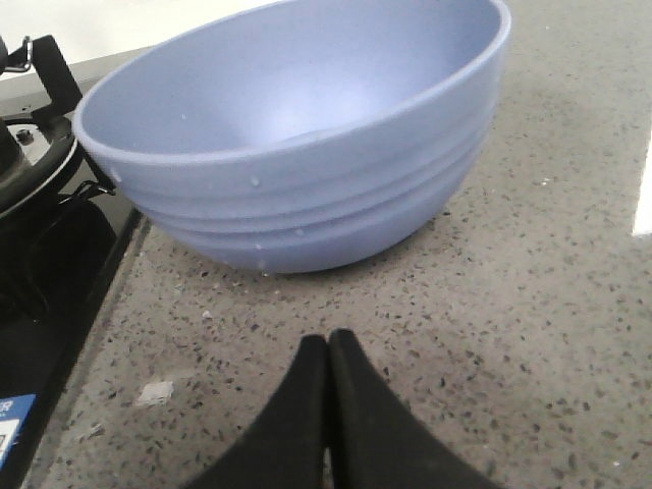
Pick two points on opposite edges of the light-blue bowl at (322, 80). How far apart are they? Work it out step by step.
Actual size ≈ 12.3 cm
Opposite edges: (77, 136), (482, 136)
Size in pixels = 482 − 77 = 405 px
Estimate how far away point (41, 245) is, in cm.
24.2
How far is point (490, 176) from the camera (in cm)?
21.8
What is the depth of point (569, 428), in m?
0.127
